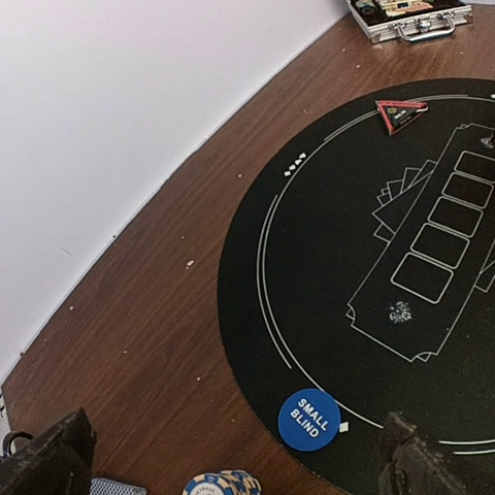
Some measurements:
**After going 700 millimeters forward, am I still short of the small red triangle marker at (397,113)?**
No

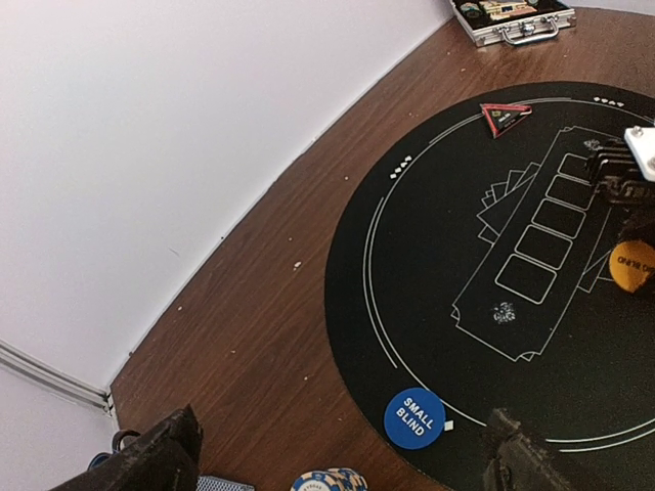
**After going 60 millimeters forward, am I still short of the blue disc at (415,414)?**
Yes

